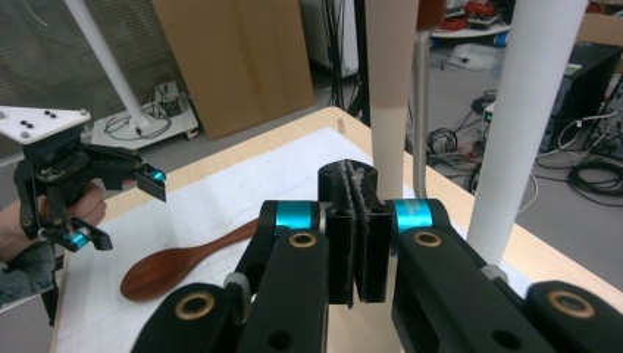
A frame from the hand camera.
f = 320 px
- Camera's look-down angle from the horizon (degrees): 37
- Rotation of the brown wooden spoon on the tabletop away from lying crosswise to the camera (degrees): 23
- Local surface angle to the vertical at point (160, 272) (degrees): 81
